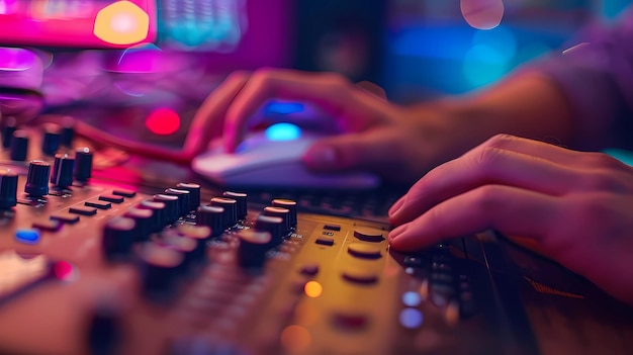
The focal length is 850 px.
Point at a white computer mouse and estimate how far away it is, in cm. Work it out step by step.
Pixel: (274, 164)
Edge pixels: (195, 158), (379, 180)
Size in pixels = sqrt((379 - 195)^2 + (180 - 158)^2) = 185 px
Actual size: about 10.5 cm
Depth = focal length * actual size / size in pixels = 850 * 10.5 / 185 = 48.2 cm
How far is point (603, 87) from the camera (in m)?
0.653
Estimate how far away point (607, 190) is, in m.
0.357
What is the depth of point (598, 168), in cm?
36.9
